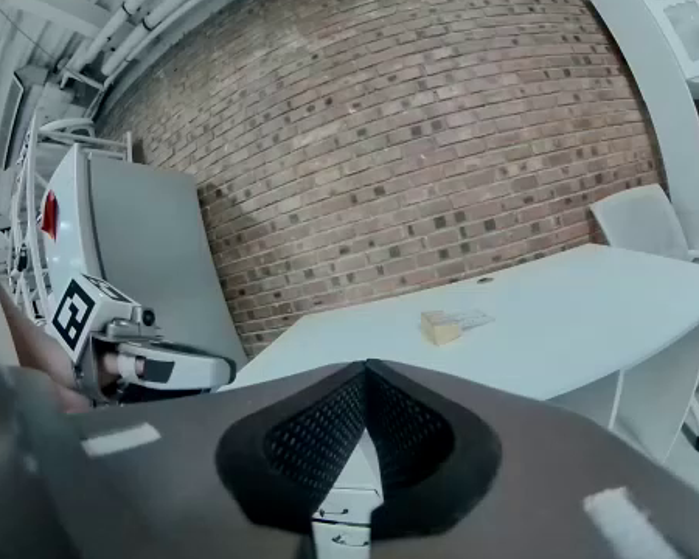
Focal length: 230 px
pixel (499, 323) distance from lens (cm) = 45
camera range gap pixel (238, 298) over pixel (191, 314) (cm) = 24
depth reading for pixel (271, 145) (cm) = 87
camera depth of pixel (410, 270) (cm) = 86
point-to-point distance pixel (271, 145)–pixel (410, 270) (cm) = 78
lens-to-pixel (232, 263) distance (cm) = 106
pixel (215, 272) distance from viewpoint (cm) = 100
